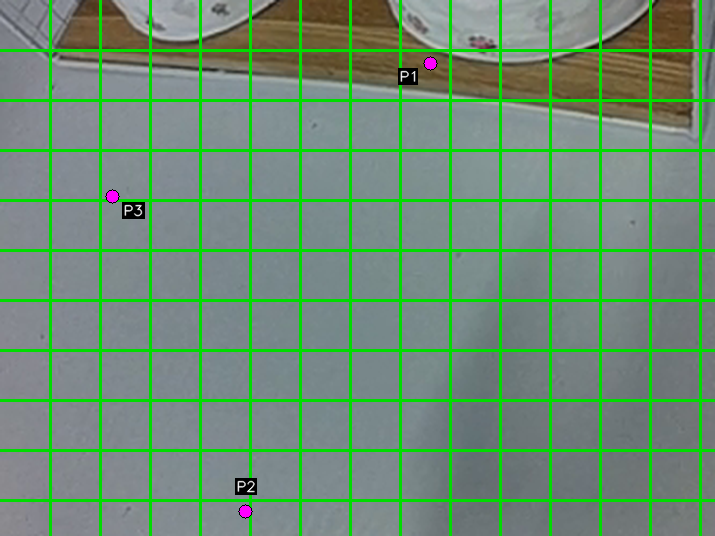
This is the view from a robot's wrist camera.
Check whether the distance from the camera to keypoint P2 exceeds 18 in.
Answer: no
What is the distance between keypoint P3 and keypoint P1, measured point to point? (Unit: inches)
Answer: about 5.6 in
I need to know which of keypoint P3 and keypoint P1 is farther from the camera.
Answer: keypoint P3
